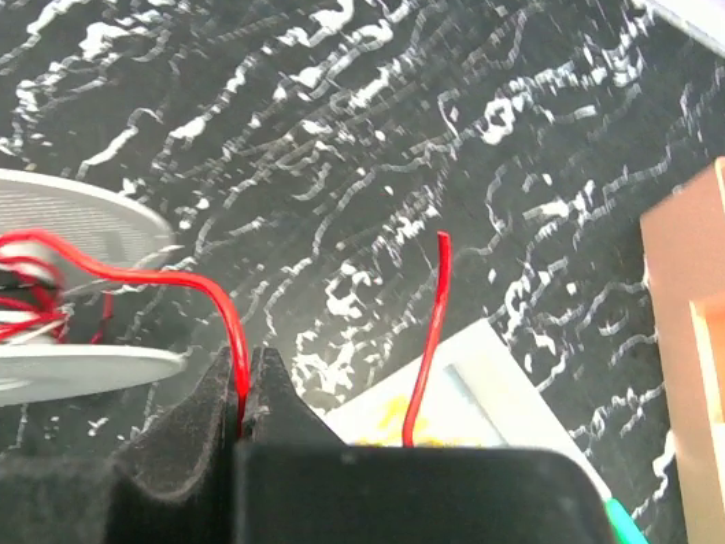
What's the camera's distance to point (607, 185)? Answer: Close to 498 mm.
What's the camera's distance to point (436, 389)? Answer: Close to 430 mm.
What's the camera's distance to point (439, 124)? Answer: Close to 502 mm.
What's the camera's distance to point (480, 350)? Answer: Close to 369 mm.
What's the camera's distance to point (550, 89)? Answer: Close to 521 mm.
What's the camera's distance to point (128, 363)? Answer: Close to 227 mm.
